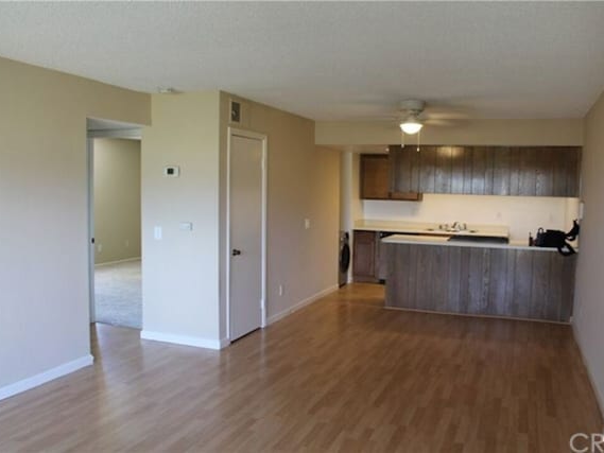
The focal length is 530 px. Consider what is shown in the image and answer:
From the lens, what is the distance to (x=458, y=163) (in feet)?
22.8

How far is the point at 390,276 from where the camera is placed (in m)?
6.82

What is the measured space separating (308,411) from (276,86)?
8.65 ft

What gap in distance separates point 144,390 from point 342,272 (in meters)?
4.72

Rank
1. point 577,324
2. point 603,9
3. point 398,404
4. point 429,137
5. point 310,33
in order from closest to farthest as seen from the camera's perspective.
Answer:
point 603,9 < point 310,33 < point 398,404 < point 577,324 < point 429,137

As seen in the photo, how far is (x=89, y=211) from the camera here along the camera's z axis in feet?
20.0

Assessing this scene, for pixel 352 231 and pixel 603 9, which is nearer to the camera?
pixel 603 9

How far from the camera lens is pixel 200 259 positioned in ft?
16.4

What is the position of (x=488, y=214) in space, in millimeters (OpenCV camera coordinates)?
(2947, -184, 8256)

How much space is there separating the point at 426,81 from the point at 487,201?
463 cm

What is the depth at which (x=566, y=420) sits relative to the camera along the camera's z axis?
136 inches

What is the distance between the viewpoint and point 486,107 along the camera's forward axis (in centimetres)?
536

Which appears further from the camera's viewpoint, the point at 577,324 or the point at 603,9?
the point at 577,324

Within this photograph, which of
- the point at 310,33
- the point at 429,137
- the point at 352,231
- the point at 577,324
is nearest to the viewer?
the point at 310,33

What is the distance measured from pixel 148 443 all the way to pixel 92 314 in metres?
3.28

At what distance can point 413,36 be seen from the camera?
2.98 metres

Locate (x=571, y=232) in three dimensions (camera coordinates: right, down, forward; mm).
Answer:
(3123, 74, 6040)

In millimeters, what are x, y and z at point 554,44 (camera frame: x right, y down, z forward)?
(1474, -1065, 3046)

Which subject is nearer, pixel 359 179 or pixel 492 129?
pixel 492 129

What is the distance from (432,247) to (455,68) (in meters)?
3.30

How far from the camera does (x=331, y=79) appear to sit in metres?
4.15

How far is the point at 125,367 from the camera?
14.7ft

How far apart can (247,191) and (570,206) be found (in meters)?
4.88
